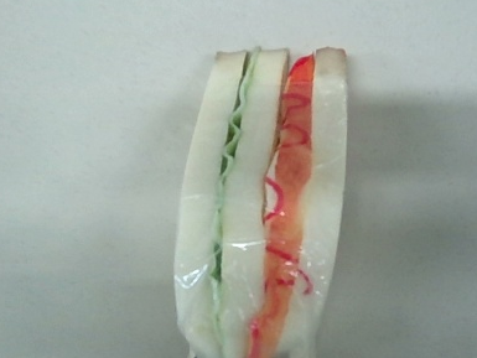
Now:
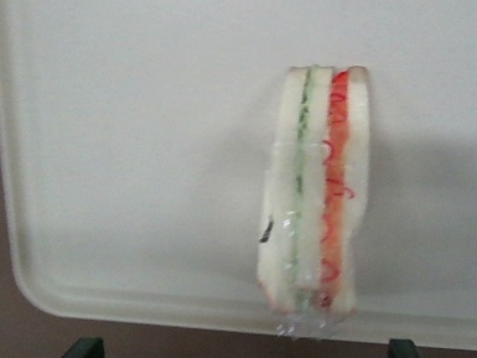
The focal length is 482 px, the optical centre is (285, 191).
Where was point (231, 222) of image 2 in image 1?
[142, 276]
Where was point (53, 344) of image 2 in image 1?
out of view
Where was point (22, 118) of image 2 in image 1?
out of view
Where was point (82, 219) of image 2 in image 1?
out of view
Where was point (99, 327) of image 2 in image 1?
out of view
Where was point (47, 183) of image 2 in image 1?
out of view
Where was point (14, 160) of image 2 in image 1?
out of view
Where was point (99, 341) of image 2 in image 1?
on the gripper
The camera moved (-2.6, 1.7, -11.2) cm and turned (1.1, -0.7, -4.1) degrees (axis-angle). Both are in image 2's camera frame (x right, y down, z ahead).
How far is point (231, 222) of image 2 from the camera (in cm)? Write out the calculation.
Match in image 1: (142, 276)
Lens distortion: small
Without the rotation = (142, 276) rotated by (-1.1, 0.7, 4.1) degrees = (142, 275)
Disparity in x = 142 - 231 = -89 px
Pixels from centre = 142 - 285 = -143 px
Depth = (focal length * move right - pixels from centre * move ahead) / disparity = (482 * (-2.6) - (-143) * (-11.2)) / (-89) = (-1253.2 - 1601.6) / (-89) = -2854.8 / (-89) = 32.1 cm
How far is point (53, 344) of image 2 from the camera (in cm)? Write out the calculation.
Match in image 1: out of view, so can't triangulate
Depth: about 36.2 cm
